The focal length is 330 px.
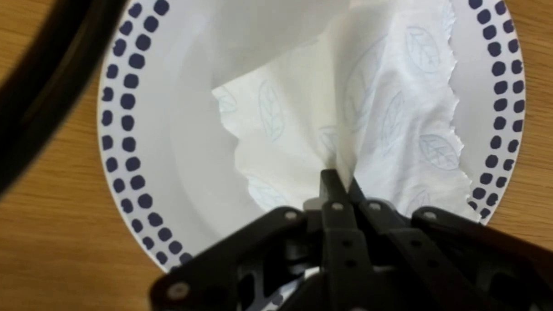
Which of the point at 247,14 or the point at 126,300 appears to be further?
the point at 126,300

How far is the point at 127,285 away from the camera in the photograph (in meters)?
0.22

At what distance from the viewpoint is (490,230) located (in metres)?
0.11

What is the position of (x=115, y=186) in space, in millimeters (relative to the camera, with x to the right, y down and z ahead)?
(-92, 18, 191)

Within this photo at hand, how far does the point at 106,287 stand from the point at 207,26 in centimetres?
17.9

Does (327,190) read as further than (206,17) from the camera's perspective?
No

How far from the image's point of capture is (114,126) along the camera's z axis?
0.19 meters

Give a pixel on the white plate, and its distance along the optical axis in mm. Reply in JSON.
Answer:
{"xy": [190, 146], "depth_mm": 206}

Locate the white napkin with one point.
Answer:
(391,104)

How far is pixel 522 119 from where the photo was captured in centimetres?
22.4

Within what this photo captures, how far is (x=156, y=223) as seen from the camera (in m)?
0.20

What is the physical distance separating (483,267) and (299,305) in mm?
63

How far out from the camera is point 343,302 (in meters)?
0.07

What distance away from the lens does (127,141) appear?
19.1 centimetres

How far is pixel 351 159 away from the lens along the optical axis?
0.15 meters

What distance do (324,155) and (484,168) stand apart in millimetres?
139

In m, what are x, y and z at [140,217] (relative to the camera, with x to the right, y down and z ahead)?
(-0.081, 0.037, 0.198)

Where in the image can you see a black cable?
(49, 91)

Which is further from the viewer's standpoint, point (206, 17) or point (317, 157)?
point (206, 17)

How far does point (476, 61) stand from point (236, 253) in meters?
0.21
